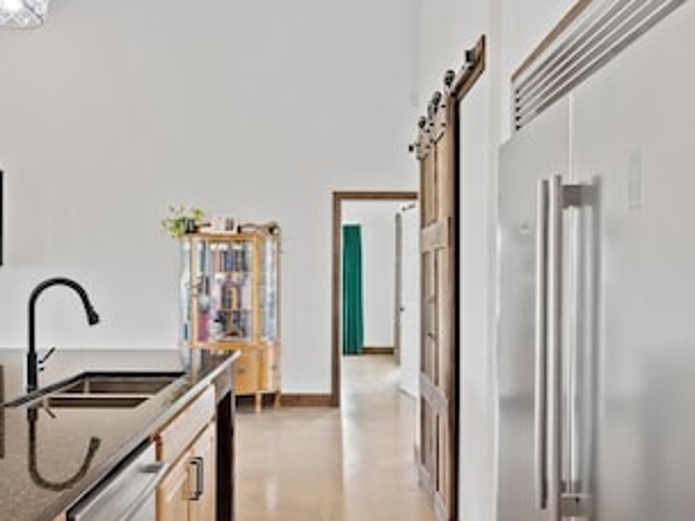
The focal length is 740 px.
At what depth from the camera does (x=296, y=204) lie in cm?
716

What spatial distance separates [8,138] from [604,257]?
688 centimetres

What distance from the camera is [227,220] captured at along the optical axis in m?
6.87

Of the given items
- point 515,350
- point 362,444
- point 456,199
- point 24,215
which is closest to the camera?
point 515,350

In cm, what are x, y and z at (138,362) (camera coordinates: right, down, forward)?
(-85, 41, 296)

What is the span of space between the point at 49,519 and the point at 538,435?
1.09 meters

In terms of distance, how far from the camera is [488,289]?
294 cm

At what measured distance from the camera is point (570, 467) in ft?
5.41

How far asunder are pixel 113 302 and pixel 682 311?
255 inches

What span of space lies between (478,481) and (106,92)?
5.65 metres

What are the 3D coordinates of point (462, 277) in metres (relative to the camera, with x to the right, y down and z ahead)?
(0.53, 0.08, 3.42)

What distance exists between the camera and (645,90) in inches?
52.6

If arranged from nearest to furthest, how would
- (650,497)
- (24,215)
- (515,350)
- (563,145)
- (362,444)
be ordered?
(650,497) → (563,145) → (515,350) → (362,444) → (24,215)

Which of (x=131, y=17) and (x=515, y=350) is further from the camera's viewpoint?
(x=131, y=17)

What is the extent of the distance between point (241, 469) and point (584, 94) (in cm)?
371

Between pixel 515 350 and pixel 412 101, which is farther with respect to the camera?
pixel 412 101

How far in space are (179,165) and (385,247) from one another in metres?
4.60

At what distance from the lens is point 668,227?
1.26m

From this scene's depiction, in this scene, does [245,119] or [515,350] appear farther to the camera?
[245,119]

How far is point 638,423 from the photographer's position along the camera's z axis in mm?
1357

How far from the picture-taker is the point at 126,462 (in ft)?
5.23

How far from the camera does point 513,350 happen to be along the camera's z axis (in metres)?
2.22

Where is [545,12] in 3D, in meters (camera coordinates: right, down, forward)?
(0.62, -0.77, 2.34)
